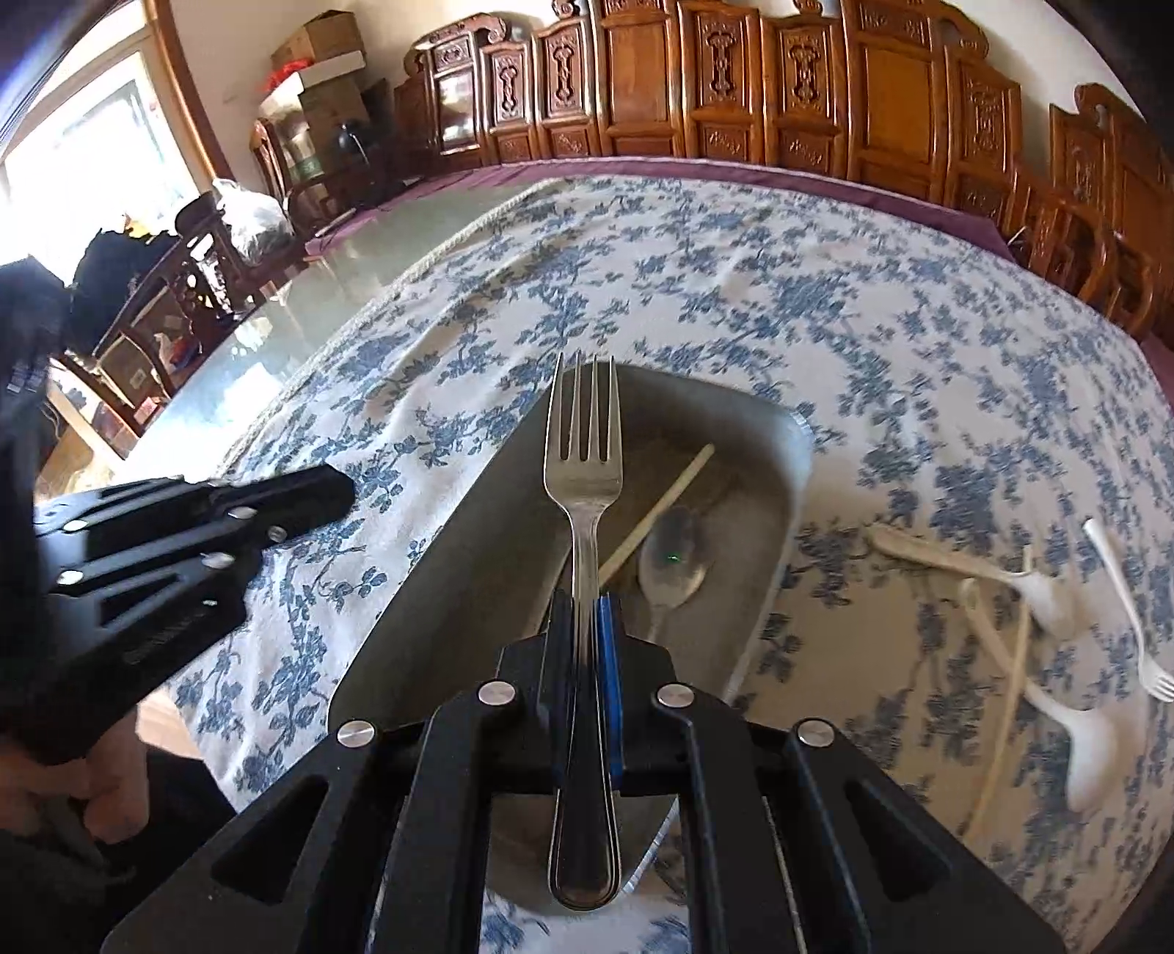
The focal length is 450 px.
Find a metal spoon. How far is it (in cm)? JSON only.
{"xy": [670, 568], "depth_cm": 19.3}
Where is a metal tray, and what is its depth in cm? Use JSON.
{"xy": [475, 594], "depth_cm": 19.5}
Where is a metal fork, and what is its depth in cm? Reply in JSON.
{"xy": [585, 481], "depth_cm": 15.2}
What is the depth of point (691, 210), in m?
0.436
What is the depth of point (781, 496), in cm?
20.2
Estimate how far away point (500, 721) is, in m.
0.075
